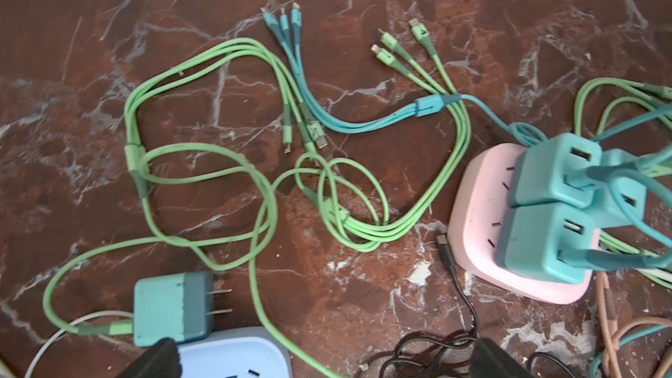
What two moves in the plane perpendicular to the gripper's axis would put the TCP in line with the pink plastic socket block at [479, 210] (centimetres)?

11.5 to the right / 2.5 down

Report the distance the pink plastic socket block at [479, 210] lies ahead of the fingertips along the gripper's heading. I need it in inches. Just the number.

4.9

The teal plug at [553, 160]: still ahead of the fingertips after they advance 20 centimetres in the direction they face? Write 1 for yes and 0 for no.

0

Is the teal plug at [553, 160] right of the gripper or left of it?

right

